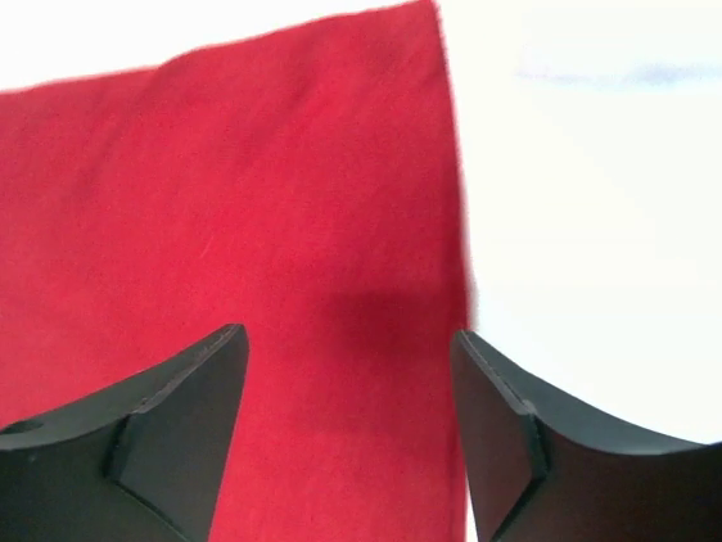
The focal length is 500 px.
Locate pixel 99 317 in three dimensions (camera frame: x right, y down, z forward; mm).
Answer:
(-124, 22, 239)

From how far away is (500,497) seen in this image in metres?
0.094

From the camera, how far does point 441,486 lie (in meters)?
0.231

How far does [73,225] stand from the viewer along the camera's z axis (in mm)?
227

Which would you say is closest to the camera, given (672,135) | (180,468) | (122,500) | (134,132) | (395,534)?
(122,500)

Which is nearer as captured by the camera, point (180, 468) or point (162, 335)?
point (180, 468)

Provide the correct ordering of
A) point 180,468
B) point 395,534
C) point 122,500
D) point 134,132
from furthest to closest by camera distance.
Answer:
1. point 395,534
2. point 134,132
3. point 180,468
4. point 122,500

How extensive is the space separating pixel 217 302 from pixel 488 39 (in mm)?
151

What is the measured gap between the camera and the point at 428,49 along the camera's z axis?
17.8 cm

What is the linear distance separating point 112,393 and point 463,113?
0.478 feet

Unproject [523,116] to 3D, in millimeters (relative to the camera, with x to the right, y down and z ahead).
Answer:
(58, -55, 179)

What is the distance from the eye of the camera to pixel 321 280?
21.2 centimetres

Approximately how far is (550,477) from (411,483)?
17.9 cm

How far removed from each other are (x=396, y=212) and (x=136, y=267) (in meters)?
0.120

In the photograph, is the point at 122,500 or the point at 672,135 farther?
the point at 672,135

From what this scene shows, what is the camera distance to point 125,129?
0.208m

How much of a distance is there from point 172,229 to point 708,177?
208 mm

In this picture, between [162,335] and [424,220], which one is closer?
[424,220]

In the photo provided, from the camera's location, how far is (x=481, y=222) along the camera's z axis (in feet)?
0.633

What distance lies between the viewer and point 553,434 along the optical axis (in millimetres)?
73

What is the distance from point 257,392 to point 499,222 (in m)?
0.133

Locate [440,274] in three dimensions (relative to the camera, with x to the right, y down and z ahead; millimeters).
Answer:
(32, 1, 202)

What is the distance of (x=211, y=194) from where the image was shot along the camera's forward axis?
0.209 meters
